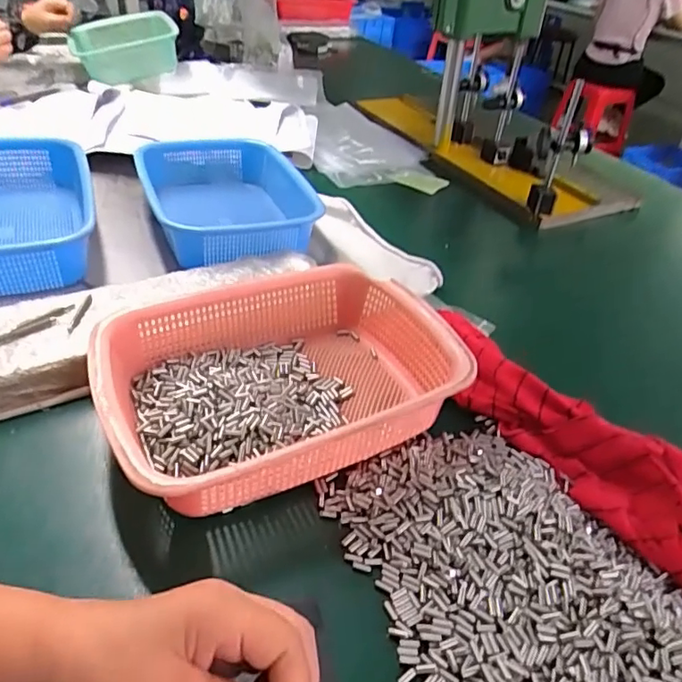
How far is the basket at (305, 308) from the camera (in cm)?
49.1
